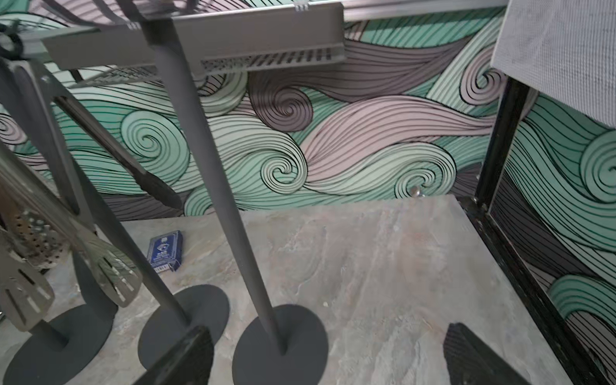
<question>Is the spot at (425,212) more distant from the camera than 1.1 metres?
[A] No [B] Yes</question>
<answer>A</answer>
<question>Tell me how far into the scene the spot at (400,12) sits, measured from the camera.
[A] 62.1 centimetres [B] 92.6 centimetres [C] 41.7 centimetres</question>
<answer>C</answer>
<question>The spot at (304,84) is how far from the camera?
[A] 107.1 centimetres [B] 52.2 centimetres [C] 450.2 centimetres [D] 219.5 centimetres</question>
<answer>B</answer>
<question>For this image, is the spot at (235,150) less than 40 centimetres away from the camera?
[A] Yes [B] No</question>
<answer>B</answer>
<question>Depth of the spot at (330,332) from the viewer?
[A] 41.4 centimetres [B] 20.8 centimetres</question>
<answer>A</answer>
